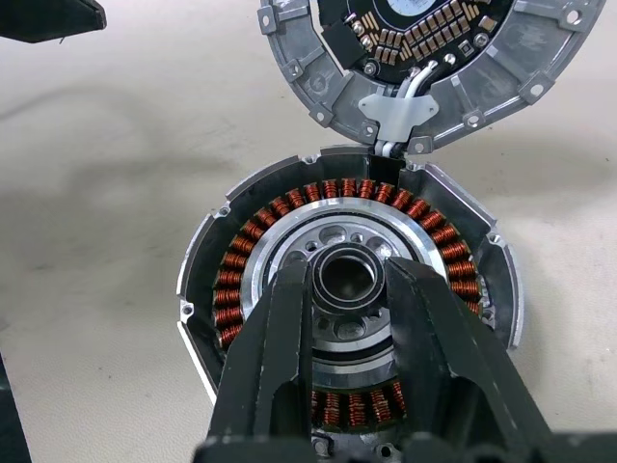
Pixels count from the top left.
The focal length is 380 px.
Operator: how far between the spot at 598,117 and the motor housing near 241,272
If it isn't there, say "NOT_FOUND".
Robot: 15.7 cm
